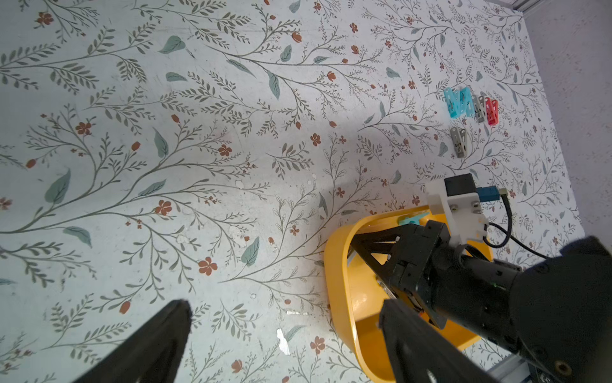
Operator: How far in the gripper's pointing direction does the shallow yellow plastic storage box @ (358, 296) lie beyond the fingertips in centimetres? Round it. Leave out the unit.
Robot: 14
Operator: Align with the shallow yellow plastic storage box @ (358, 296): left or right?
Robot: right
